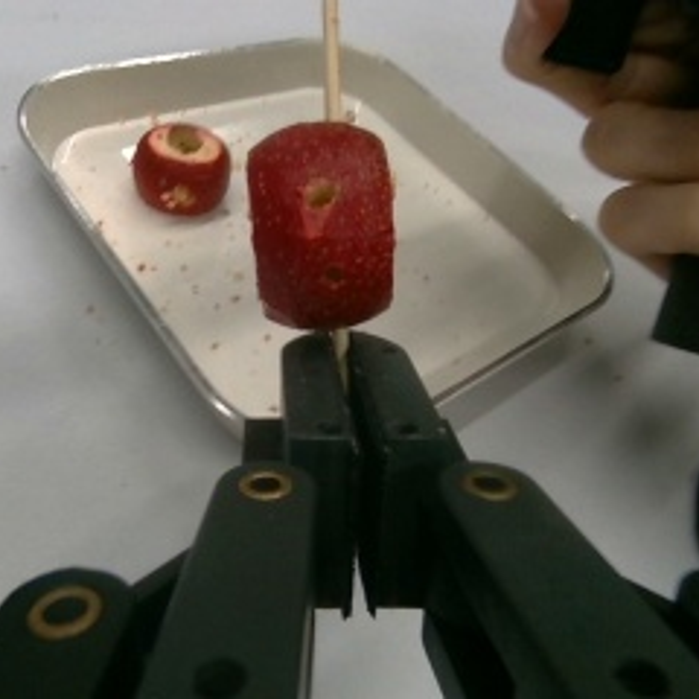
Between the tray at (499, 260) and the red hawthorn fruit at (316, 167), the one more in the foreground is the red hawthorn fruit.
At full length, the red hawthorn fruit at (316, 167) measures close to 2.8cm.
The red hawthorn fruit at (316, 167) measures 1.9cm across.
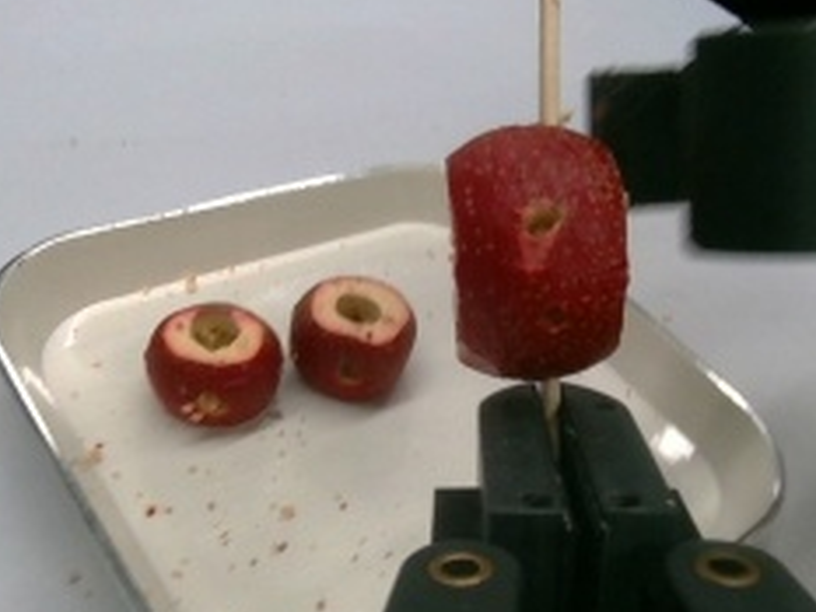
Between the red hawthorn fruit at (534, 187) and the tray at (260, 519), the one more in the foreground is the red hawthorn fruit.
